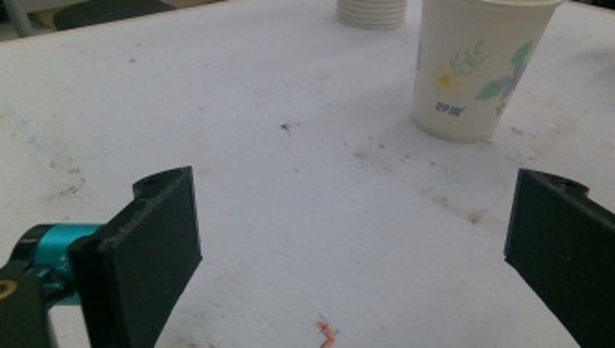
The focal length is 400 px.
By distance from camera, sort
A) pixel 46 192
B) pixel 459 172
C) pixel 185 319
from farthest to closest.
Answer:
pixel 459 172 → pixel 46 192 → pixel 185 319

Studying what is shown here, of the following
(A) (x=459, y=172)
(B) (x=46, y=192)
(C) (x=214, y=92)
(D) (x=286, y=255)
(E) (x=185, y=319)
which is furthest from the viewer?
(C) (x=214, y=92)

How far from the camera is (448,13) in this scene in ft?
0.66

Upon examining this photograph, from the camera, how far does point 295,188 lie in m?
0.20

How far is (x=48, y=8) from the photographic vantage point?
1472 millimetres

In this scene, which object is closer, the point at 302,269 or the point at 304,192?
the point at 302,269

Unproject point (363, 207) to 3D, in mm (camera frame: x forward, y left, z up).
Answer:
(191, -27, -16)

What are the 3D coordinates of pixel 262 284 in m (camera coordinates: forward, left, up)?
(0.153, 0.017, -0.042)

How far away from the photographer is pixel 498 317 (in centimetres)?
14.4

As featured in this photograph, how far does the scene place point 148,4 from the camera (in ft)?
3.94

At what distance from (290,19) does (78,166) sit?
285mm

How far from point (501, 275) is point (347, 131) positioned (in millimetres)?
122

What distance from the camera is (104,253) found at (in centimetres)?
6.6

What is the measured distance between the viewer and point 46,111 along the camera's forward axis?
252 millimetres

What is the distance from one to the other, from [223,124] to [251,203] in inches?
3.04

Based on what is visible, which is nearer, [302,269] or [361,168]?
[302,269]

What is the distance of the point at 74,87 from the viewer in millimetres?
281

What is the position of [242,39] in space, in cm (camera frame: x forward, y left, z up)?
(36.8, 5.9, 12.2)

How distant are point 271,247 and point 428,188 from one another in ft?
0.29

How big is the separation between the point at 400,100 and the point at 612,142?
0.14 metres

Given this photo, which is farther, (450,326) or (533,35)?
(533,35)

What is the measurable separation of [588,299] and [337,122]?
0.631ft

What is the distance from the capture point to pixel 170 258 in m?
0.09
